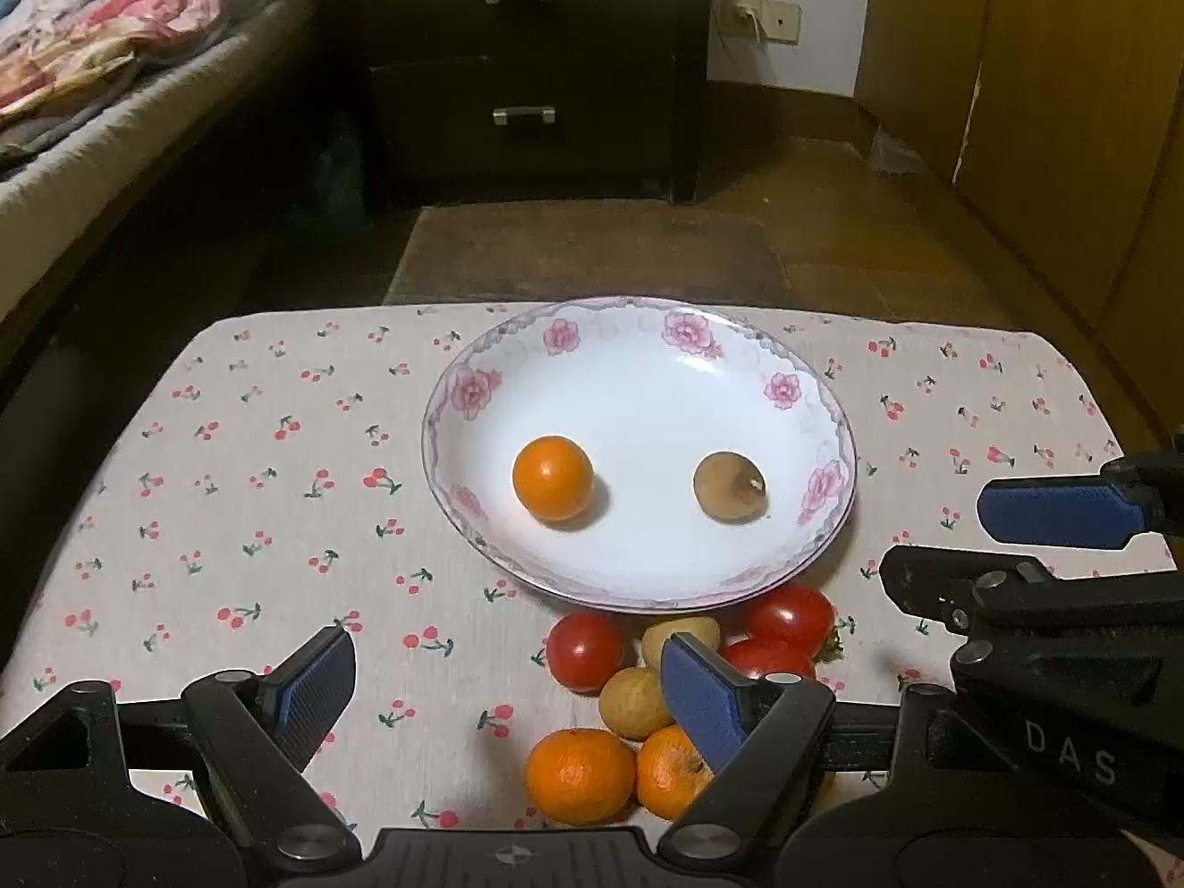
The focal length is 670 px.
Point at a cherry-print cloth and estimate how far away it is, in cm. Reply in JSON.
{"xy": [263, 505], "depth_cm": 29.9}
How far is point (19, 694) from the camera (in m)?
0.227
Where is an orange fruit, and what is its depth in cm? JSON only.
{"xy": [576, 772], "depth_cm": 18.9}
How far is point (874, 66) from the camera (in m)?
1.025
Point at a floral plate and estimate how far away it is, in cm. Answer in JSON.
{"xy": [655, 384], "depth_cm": 32.7}
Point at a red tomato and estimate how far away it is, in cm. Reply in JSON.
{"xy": [586, 646], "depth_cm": 22.2}
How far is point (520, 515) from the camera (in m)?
0.278
